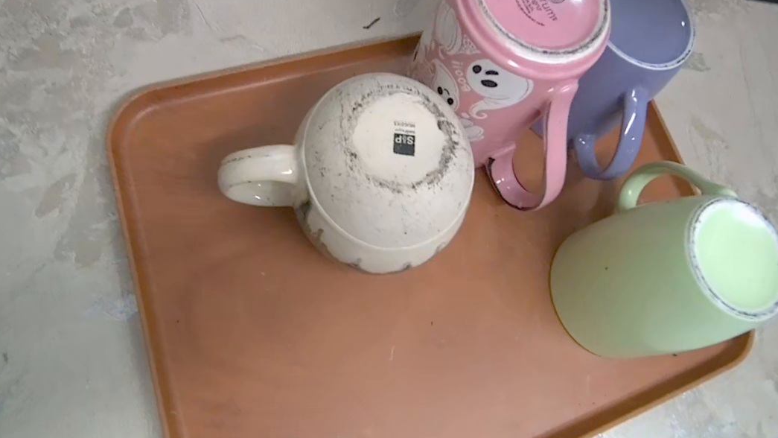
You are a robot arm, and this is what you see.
Operator: If the pale green mug seen at x=671, y=274 were knocked straight sideways toward the closer of the photo's left and right edges, which edge would it head for, left or right?
Robot: right
Operator: Assuming the lens faces south, is the pale green mug seen at x=671, y=274 west or east of the cream mug seen at x=373, y=175?
Robot: west
Operator: Using the usual image convention with the origin at the top-left corner, which has a greater row index: the cream mug seen at x=373, y=175 or the pale green mug seen at x=671, y=274?
Robot: the pale green mug
